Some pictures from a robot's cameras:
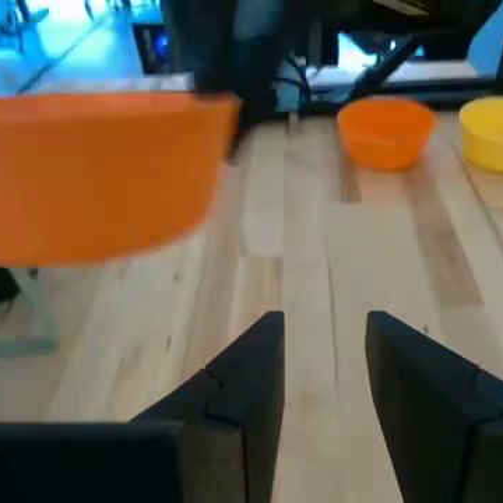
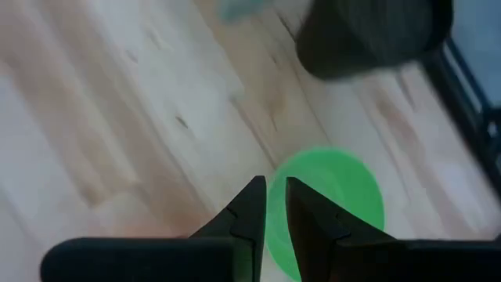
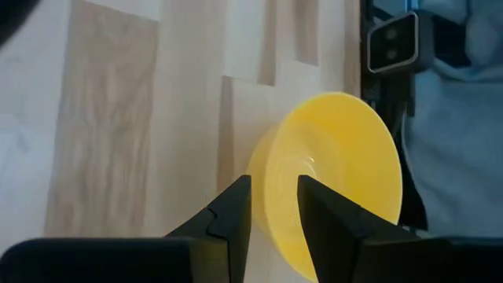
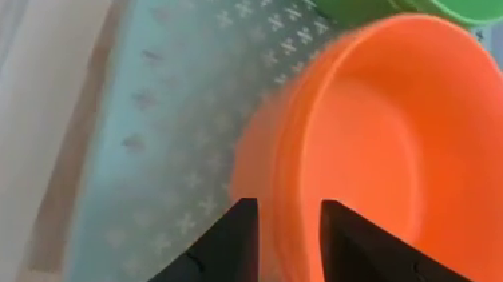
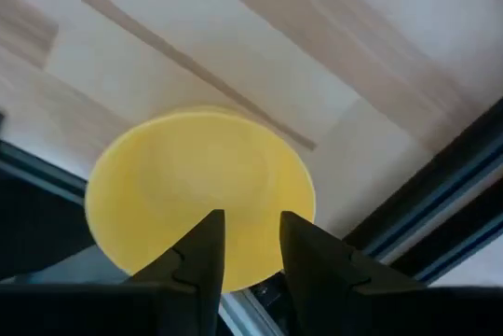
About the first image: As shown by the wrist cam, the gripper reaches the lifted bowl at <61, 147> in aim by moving up.
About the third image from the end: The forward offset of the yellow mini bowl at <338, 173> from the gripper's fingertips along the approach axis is 0.094 m.
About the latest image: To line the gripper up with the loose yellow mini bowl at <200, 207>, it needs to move 0.027 m left.
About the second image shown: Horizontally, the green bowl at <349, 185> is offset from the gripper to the right.
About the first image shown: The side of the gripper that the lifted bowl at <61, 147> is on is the left.
